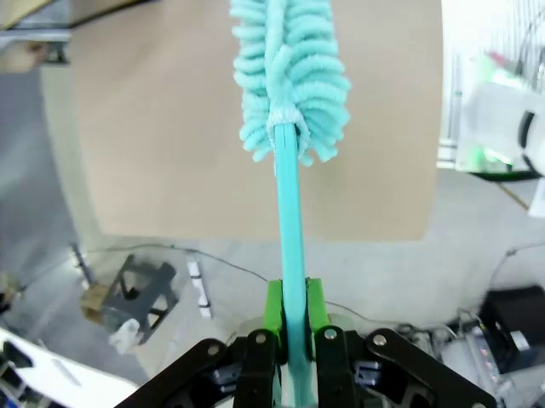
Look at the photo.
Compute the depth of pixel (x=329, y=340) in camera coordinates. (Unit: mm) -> 99 mm
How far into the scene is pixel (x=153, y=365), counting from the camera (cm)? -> 232.1 cm
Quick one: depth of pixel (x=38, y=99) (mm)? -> 1353 mm
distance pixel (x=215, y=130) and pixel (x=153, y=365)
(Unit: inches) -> 102.2 in
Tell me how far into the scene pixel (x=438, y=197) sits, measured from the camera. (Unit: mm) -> 1311 mm
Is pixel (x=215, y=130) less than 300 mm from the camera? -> No
